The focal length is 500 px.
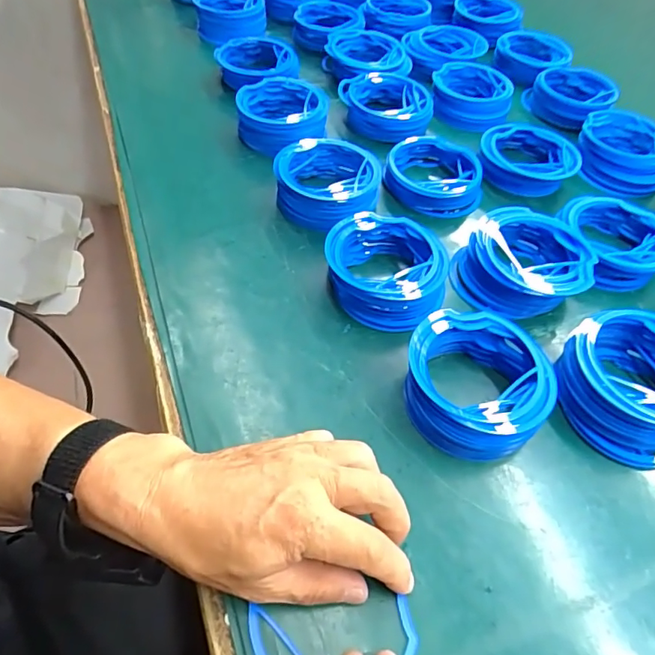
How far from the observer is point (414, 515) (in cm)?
31.6

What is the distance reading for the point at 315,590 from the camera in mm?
267

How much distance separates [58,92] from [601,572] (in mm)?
1531

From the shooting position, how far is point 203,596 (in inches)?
11.03

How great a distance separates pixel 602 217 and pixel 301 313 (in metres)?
0.322

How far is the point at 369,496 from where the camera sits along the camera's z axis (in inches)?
10.58

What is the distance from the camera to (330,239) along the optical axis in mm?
416

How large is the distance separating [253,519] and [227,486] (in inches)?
0.94

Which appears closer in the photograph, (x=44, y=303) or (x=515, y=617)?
(x=515, y=617)

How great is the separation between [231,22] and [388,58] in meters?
0.225

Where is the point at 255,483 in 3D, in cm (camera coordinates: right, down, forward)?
(-3.8, 8.3, 26.3)

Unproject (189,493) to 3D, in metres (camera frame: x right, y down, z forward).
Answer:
(-0.072, 0.086, 0.258)

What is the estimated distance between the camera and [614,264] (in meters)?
0.442

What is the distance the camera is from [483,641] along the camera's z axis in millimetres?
273

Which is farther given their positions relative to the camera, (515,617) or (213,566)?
(515,617)

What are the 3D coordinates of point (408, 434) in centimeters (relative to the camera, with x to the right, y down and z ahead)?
(5.7, 7.6, 35.3)

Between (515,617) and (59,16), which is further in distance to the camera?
(59,16)

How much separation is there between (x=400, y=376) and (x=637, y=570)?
0.190 metres

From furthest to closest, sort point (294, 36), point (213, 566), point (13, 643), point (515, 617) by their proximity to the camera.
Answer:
point (294, 36) → point (13, 643) → point (515, 617) → point (213, 566)

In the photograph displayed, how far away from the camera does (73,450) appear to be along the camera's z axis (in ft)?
0.893

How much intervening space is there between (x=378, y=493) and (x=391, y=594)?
0.066 m

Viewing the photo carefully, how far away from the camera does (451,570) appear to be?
0.974ft

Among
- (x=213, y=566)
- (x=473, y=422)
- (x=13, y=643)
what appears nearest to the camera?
(x=213, y=566)
